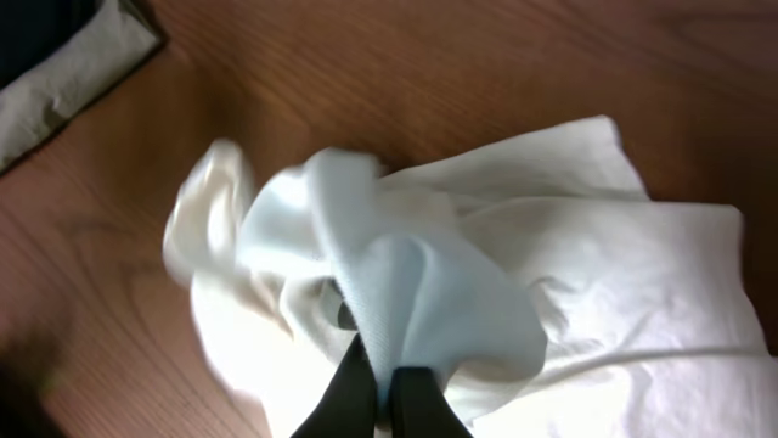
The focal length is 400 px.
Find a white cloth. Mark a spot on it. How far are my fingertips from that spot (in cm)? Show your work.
Where the fingertips would meet: at (384, 362), depth ≈ 9.5 cm
White cloth: at (620, 260), depth ≈ 30.6 cm
Ahead = object depth - fingertip depth = 30.6 - 9.5 = 21.1 cm
Right of the fingertips ≈ 18.4 cm
Down from the fingertips ≈ -0.1 cm
Straight-line distance = sqrt(ahead^2 + right^2 + down^2) = sqrt(21.1^2 + 18.4^2 + (-0.1)^2) = 28.0 cm
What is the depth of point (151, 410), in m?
0.361
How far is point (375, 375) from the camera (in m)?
0.070
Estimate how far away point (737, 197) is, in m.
0.308
